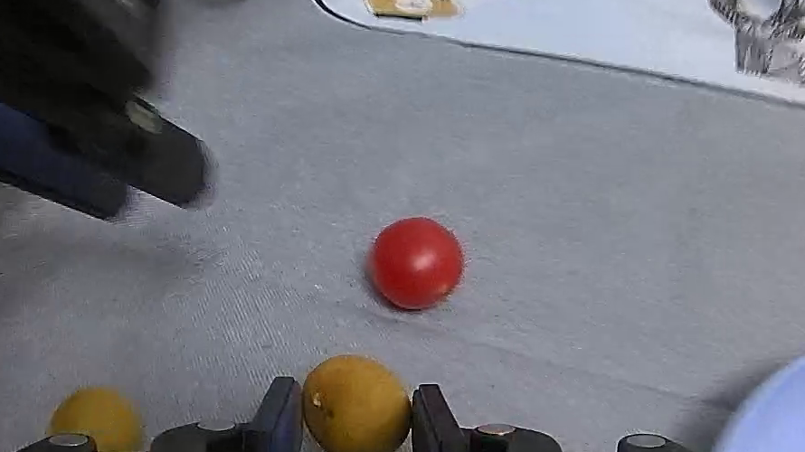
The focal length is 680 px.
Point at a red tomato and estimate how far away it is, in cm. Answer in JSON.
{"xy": [417, 258], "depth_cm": 22.4}
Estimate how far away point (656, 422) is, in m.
0.197
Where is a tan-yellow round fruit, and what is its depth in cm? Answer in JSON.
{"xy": [356, 401], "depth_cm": 13.3}
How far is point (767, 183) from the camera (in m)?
0.283
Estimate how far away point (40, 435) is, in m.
0.192
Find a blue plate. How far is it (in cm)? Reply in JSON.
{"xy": [794, 438], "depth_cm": 18.1}
